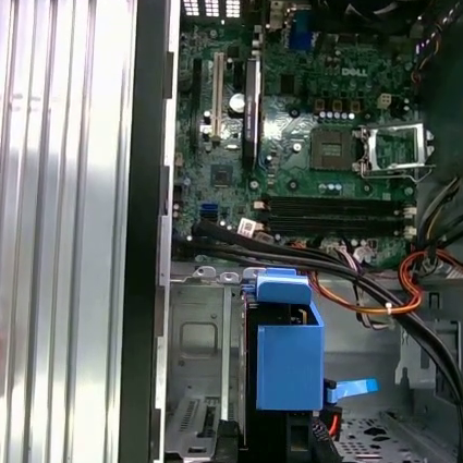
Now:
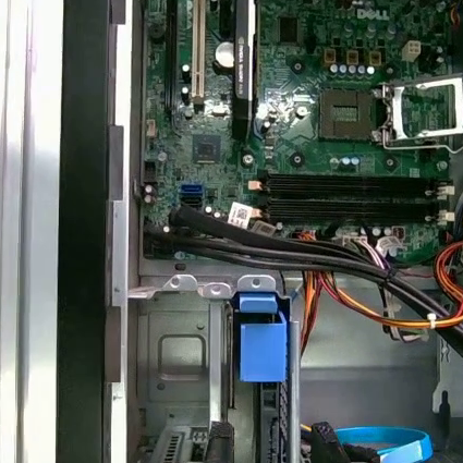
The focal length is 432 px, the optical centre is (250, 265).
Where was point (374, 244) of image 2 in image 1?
[352, 252]
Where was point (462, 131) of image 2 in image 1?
[422, 164]
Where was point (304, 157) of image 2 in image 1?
[298, 183]
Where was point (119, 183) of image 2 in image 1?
[165, 204]
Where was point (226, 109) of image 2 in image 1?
[237, 145]
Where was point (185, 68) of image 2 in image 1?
[206, 113]
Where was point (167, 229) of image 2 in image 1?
[190, 238]
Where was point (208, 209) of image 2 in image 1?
[222, 223]
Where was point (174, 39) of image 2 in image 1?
[198, 91]
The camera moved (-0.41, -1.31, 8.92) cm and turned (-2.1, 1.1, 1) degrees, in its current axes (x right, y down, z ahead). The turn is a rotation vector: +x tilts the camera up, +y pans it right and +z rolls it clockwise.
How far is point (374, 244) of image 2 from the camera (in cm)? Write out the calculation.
Same point in image 1: (352, 252)
Lens distortion: small
With the camera's turn undone = (352, 252) rotated by (2.1, -1.1, -1) degrees = (343, 235)
Disparity in x = 343 - 374 = -31 px
Pixels from centre = 343 - 250 = 93 px
Depth = (focal length * move right - pixels from centre * move ahead) / disparity = (432 * (-0.41) - 93 * 8.92) / (-31) = (-177.12 - 829.56) / (-31) = -1006.68 / (-31) = 32.5 cm
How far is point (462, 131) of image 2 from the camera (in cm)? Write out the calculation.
Same point in image 1: (422, 164)
Lens distortion: small
With the camera's turn undone = (422, 164) rotated by (2.1, -1.1, -1) degrees = (412, 145)
Disparity in x = 412 - 462 = -50 px
Pixels from centre = 412 - 250 = 162 px
Depth = (focal length * move right - pixels from centre * move ahead) / disparity = (432 * (-0.41) - 162 * 8.92) / (-50) = (-177.12 - 1445.04) / (-50) = -1622.16 / (-50) = 32.4 cm
